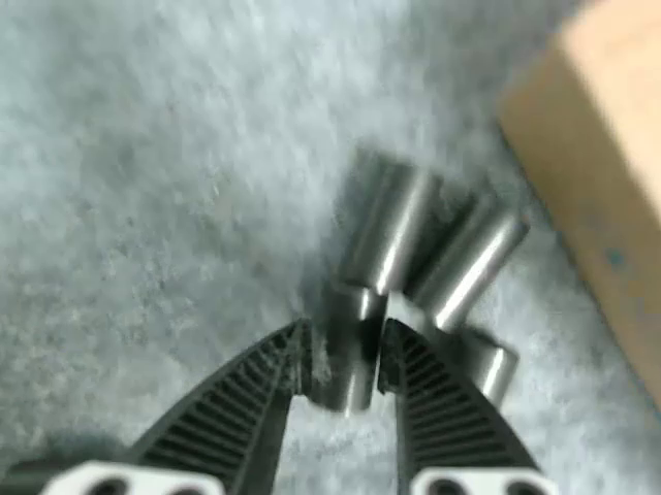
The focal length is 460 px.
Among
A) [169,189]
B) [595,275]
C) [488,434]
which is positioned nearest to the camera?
[488,434]

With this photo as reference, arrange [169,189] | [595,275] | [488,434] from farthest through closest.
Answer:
[169,189], [595,275], [488,434]

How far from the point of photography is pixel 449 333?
0.436ft

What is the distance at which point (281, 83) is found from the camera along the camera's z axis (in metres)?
0.14

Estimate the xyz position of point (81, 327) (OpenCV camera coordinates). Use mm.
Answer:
(-81, 25, 146)

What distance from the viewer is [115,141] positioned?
14.4cm

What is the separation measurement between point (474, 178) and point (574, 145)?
3.8cm

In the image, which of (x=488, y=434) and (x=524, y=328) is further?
(x=524, y=328)

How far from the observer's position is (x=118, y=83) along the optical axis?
144 millimetres

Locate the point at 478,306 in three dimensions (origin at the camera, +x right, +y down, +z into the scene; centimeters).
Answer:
(3.9, 1.7, 13.4)

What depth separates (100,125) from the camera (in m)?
0.14

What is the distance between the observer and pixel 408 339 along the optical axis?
0.394 ft

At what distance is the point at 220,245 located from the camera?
14.1 cm

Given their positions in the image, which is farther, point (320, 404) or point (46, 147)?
point (46, 147)

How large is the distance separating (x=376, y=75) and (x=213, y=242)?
69 millimetres

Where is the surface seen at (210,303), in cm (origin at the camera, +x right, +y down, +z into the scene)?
(-4.0, 1.7, 14.1)

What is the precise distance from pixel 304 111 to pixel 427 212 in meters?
0.05

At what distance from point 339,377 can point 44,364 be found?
0.10 meters

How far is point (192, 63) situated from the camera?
14.2 centimetres

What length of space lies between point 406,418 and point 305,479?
0.209ft

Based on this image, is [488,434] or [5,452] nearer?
[488,434]

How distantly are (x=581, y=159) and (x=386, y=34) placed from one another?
70 millimetres

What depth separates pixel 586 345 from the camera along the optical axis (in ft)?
0.43
